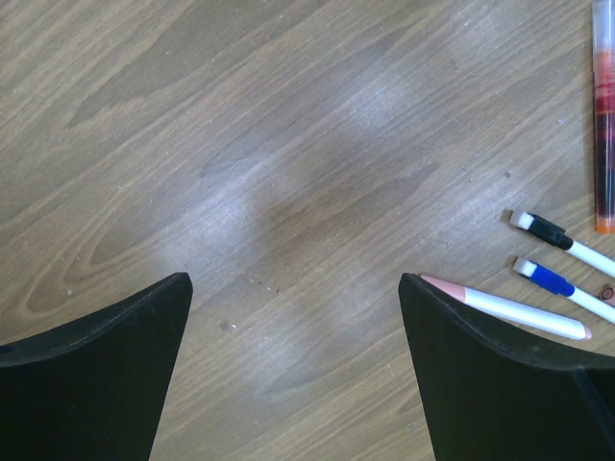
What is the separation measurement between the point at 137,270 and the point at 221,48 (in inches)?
6.00

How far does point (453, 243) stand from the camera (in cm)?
24.9

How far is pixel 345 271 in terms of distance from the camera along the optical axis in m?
0.25

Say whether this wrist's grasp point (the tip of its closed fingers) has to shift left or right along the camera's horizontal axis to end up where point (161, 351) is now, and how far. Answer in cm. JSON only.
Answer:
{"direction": "left", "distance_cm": 4.2}

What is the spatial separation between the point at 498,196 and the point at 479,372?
0.19 metres

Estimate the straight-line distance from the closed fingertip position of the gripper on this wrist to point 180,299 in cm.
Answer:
4.3

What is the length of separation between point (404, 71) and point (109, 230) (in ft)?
0.71

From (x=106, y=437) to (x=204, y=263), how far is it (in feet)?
0.54

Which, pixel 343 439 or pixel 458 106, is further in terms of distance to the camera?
pixel 343 439

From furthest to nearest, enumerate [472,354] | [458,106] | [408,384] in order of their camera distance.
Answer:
[408,384]
[458,106]
[472,354]

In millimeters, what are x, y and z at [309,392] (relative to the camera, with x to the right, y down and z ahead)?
(0, 112, 267)

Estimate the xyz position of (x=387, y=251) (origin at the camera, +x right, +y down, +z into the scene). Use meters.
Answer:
(0.052, 0.011, 0.250)

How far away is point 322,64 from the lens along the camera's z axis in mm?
230

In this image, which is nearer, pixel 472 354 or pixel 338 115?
pixel 472 354

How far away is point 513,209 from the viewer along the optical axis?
0.806ft

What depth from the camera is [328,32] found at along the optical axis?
22.7 centimetres

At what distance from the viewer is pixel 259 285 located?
253mm

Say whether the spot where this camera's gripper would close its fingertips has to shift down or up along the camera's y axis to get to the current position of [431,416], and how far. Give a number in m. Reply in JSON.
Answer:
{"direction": "down", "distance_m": 0.036}

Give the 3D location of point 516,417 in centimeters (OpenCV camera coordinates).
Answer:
(3.7, 3.3, 6.6)

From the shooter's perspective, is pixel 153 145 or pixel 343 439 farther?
pixel 343 439

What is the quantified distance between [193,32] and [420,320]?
21.2cm

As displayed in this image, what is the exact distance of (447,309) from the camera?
10.3 centimetres

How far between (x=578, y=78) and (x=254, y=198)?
0.711 ft

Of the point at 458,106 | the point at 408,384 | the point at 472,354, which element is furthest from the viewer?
the point at 408,384

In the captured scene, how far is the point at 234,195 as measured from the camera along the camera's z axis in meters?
0.24

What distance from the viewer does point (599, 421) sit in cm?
5.2

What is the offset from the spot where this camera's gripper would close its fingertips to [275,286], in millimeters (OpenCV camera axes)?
(-17, 16, 104)
